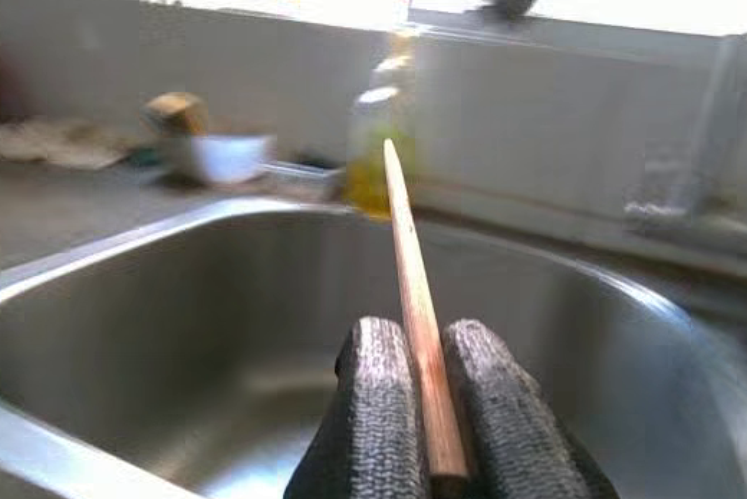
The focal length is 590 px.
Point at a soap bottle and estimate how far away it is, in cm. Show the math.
Position in the image: (384, 111)
Edges: (376, 217), (394, 33)
Size in the image = √((394 − 376)² + (217 − 33)²) = 185 px
Real size ≈ 18.7 cm
Distance = focal length × real size / size in the image = 590 × 18.7 / 185 = 59.6 cm
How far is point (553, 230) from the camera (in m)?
0.62
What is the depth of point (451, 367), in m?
0.09
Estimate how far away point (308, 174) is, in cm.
62.5
